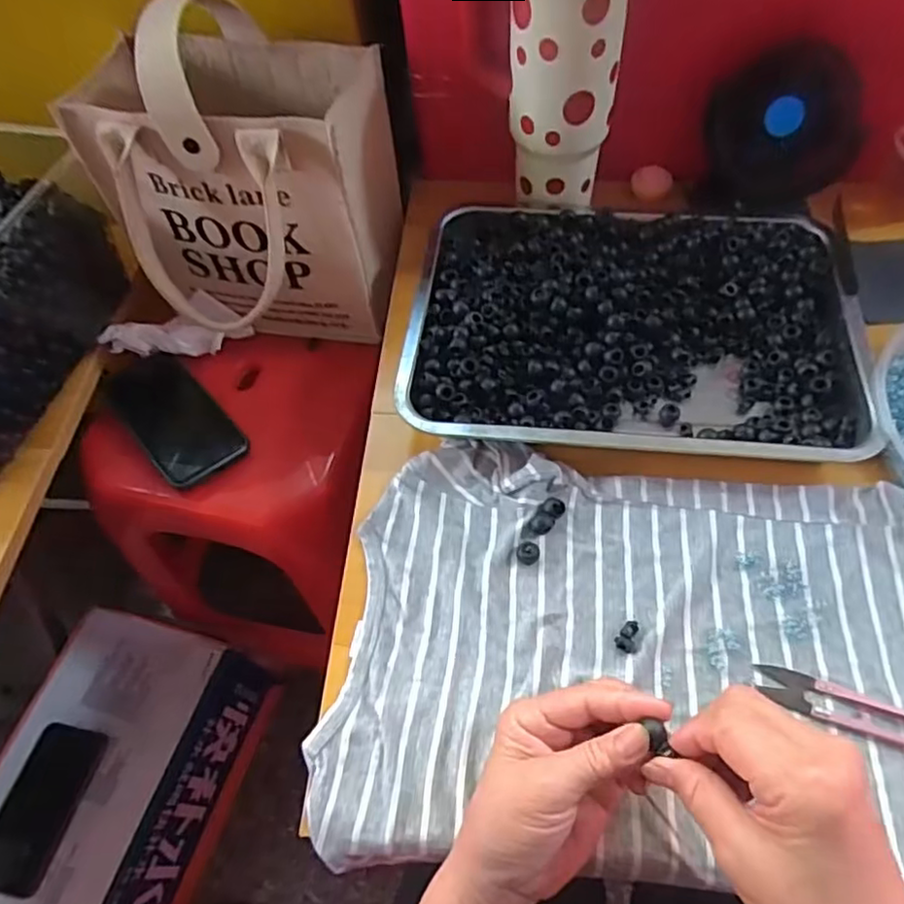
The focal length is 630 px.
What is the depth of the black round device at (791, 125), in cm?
51.9
